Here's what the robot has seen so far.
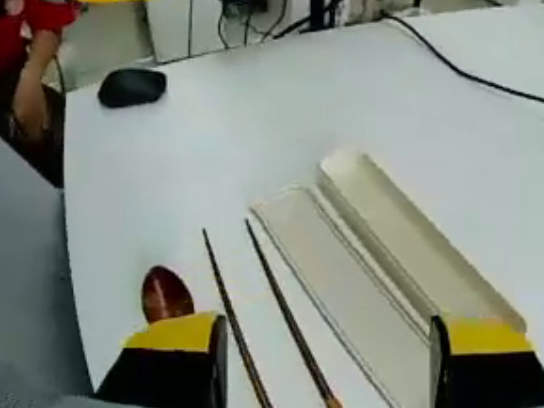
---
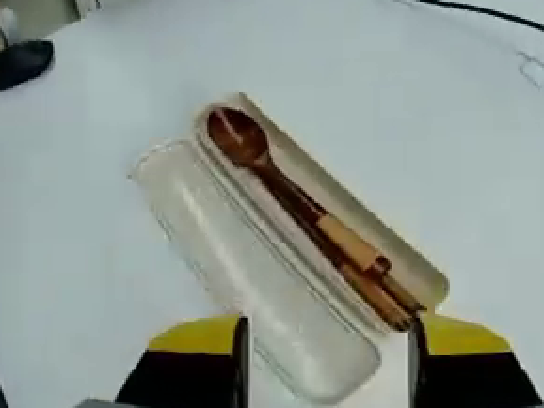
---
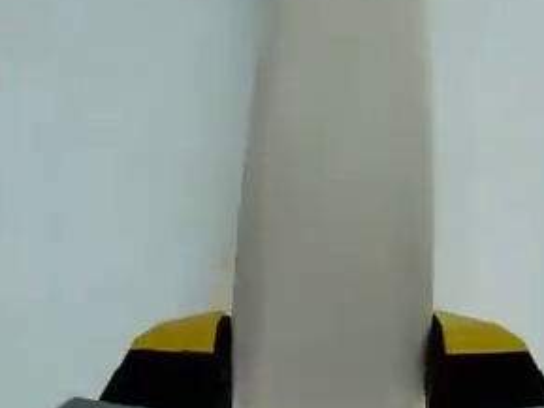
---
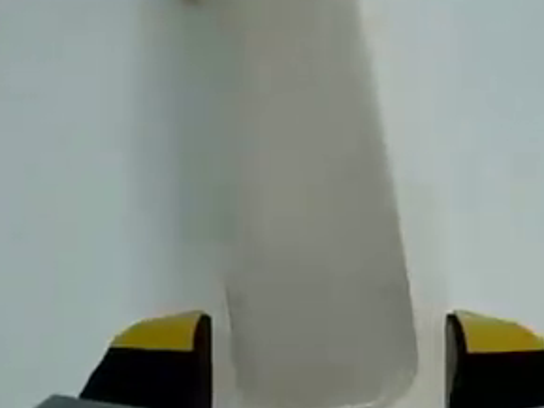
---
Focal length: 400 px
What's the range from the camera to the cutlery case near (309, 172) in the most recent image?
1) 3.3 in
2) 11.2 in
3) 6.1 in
3) 6.1 in
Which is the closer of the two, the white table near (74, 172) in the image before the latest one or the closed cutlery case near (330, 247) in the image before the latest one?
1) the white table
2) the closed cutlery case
2) the closed cutlery case
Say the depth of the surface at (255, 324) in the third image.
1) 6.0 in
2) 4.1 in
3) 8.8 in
2) 4.1 in
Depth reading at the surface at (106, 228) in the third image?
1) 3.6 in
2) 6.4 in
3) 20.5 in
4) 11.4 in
2) 6.4 in
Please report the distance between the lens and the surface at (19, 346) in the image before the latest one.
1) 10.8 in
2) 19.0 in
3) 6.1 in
3) 6.1 in
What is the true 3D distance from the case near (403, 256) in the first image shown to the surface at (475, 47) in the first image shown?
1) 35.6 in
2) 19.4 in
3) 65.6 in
2) 19.4 in
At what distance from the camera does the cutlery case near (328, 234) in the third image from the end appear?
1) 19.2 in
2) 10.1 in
2) 10.1 in
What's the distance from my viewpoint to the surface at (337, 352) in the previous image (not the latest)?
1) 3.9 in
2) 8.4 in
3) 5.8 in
1) 3.9 in
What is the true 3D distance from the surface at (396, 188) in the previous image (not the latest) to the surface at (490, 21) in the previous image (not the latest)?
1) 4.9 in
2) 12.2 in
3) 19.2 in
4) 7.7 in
1) 4.9 in
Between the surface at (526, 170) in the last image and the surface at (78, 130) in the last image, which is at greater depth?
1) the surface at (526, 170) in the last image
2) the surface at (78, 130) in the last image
2) the surface at (78, 130) in the last image
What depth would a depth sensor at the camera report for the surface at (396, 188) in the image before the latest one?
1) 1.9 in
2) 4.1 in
2) 4.1 in
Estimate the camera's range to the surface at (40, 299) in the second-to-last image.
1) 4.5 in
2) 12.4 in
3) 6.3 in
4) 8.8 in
3) 6.3 in
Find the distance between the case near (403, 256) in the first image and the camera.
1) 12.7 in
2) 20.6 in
1) 12.7 in
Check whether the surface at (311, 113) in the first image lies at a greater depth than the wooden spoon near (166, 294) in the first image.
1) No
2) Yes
2) Yes
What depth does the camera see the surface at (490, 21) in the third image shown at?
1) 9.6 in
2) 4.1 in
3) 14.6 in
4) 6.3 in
4) 6.3 in
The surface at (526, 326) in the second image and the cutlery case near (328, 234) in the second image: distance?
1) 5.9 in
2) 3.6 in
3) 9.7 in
1) 5.9 in
